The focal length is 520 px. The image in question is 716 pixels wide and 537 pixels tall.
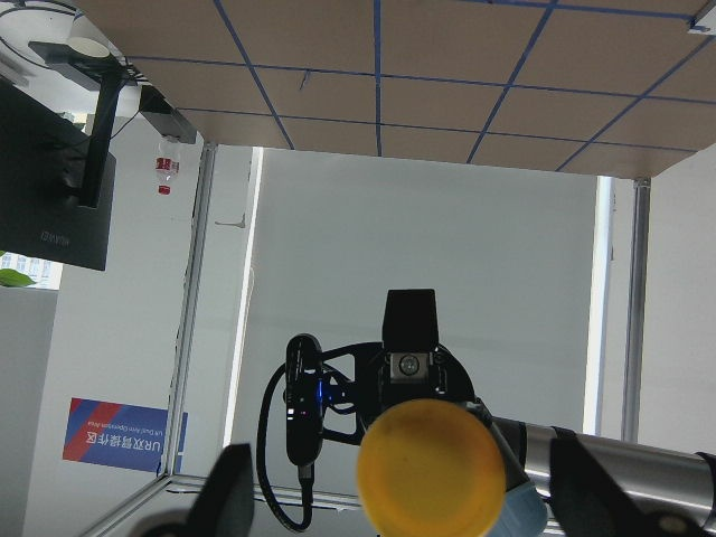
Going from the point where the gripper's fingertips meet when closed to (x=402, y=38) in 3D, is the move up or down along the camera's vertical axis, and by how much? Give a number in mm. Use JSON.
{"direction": "up", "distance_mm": 421}

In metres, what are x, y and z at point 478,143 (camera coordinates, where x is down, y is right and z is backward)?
(-0.301, 0.284, -1.254)

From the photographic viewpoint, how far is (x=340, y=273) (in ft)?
8.159

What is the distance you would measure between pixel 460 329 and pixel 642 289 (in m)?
1.066

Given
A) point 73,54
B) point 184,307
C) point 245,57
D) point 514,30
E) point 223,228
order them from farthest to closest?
point 223,228
point 184,307
point 73,54
point 245,57
point 514,30

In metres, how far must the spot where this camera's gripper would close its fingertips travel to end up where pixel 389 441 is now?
0.103

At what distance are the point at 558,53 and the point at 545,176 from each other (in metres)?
1.741

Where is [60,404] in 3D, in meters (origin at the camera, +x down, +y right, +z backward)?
(0.643, -1.415, -2.452)

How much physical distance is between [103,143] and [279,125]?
1.300ft

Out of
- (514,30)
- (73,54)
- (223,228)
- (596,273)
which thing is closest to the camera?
(514,30)

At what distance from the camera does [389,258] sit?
8.123ft

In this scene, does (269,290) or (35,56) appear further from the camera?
(269,290)

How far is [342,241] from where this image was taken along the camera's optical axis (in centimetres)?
250.2

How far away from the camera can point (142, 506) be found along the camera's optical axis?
1191 millimetres

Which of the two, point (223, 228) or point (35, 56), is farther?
point (223, 228)

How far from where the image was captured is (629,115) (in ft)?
3.350

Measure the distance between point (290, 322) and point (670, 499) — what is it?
206.7 cm

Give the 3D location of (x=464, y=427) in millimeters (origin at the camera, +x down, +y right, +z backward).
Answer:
(79, 51, -256)

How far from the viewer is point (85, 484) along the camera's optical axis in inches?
94.64

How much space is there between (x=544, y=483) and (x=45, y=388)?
2594mm

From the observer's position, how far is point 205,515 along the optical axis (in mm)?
112

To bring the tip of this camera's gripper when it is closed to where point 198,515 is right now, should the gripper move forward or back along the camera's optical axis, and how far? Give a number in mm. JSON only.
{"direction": "back", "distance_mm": 48}

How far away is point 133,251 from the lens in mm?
2517

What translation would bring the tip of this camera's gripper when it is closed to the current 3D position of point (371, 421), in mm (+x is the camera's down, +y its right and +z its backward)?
(43, -4, -181)

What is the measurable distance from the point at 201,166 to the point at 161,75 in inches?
15.46

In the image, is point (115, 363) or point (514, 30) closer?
point (514, 30)

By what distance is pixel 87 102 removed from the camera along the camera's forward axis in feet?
4.574
